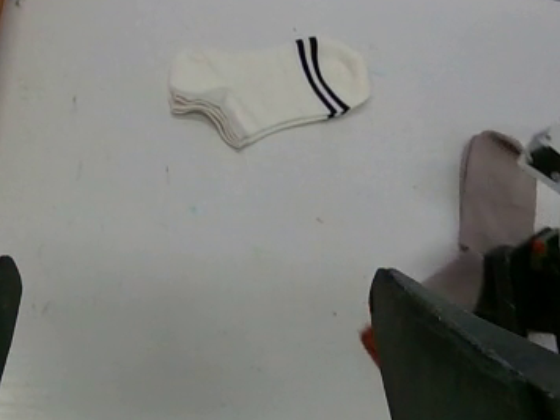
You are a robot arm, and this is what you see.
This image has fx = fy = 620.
The point at [62, 2] — depth? Tell me briefly.
The z-distance from the camera to the point at [62, 2] is 0.478 meters.
The point at [189, 334] — depth? Tell me briefly.
The z-distance from the camera to the point at [189, 334] is 0.408 meters.
The point at [356, 214] — depth? Tell me briefly.
The z-distance from the camera to the point at [356, 214] is 0.509 meters.
The point at [458, 236] — depth? Tell me briefly.
The z-distance from the camera to the point at [458, 236] is 0.545 meters.
The point at [280, 346] — depth? Tell me briefly.
The z-distance from the camera to the point at [280, 346] is 0.432 meters.
The point at [148, 137] — depth? Tell me briefly.
The z-distance from the camera to the point at [148, 137] is 0.458 meters.
camera to the point at [8, 79] distance pls
Tell me briefly.
The distance between the lens and the point at [8, 79] is 0.431 meters.
